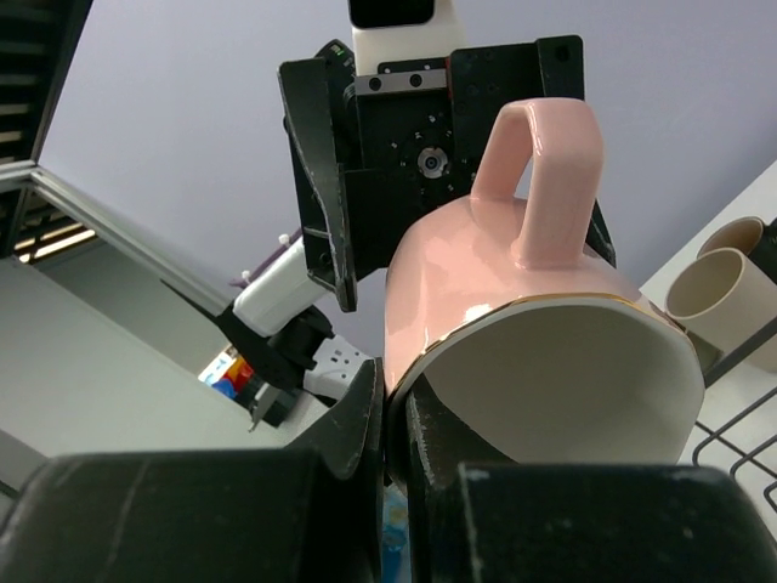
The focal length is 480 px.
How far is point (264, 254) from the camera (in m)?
0.817
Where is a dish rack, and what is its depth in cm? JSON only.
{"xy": [750, 345], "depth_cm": 32.6}
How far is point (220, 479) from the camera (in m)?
0.033
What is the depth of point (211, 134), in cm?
74.3
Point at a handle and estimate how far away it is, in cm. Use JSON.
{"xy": [554, 130], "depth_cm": 10.7}
